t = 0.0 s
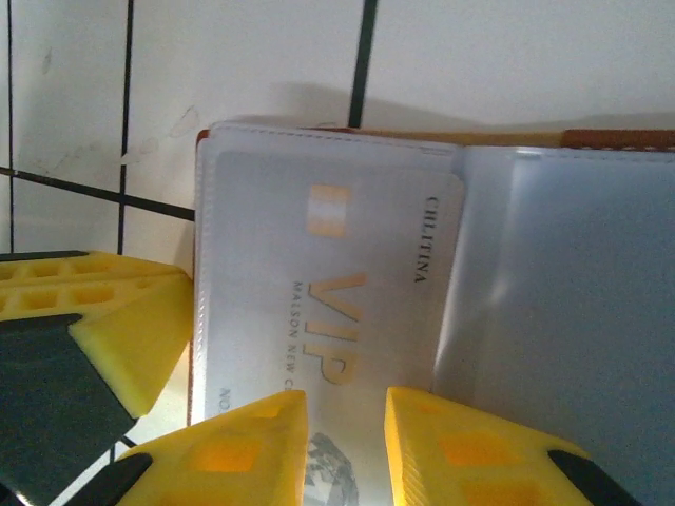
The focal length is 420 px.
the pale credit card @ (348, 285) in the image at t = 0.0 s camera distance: 9.1 cm
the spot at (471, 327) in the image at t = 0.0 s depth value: 8.4 cm
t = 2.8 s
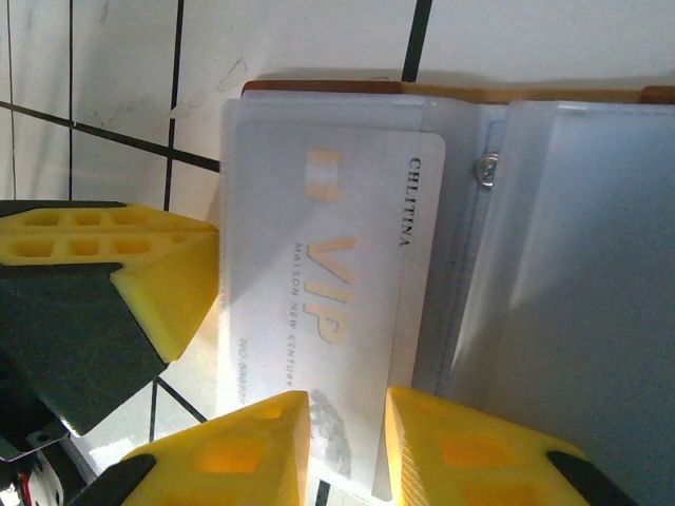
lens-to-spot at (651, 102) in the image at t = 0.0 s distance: 7.2 cm
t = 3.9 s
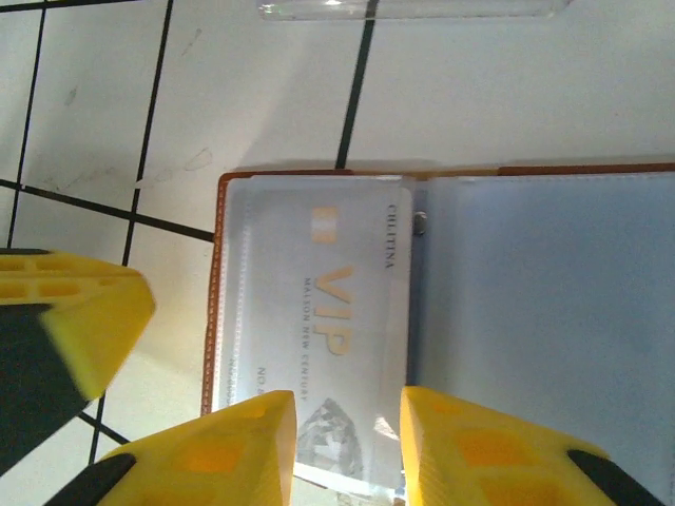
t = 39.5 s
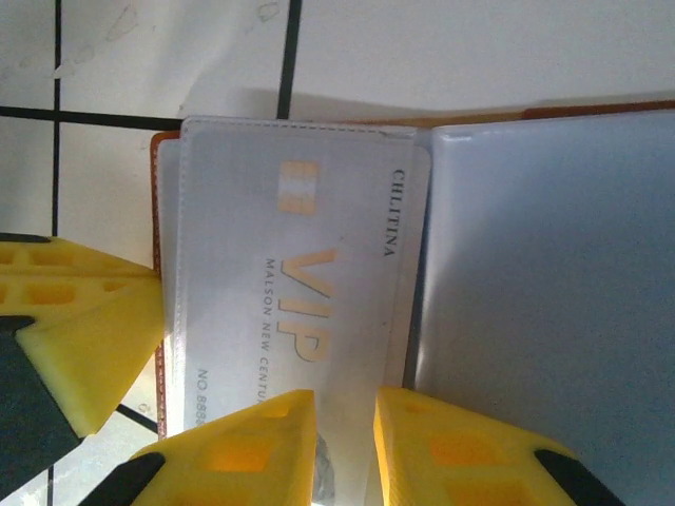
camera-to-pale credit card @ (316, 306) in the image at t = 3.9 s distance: 12.7 cm
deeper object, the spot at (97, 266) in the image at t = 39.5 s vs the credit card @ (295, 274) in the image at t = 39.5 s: the spot at (97, 266) in the image at t = 39.5 s
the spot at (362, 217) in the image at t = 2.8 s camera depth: 8.7 cm
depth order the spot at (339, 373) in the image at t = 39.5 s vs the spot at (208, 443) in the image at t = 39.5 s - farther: the spot at (339, 373) in the image at t = 39.5 s
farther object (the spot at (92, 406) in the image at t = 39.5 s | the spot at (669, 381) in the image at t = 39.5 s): the spot at (92, 406) in the image at t = 39.5 s
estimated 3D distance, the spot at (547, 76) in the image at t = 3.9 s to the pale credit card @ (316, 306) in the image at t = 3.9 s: 9.2 cm
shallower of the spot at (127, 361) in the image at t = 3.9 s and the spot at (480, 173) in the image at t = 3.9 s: the spot at (480, 173) in the image at t = 3.9 s
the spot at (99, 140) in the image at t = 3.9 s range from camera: 20.0 cm
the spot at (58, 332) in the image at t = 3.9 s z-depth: 11.6 cm
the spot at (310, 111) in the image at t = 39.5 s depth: 10.2 cm
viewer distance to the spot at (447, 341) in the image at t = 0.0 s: 8.6 cm
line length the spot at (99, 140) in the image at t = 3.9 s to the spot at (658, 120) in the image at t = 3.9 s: 21.9 cm
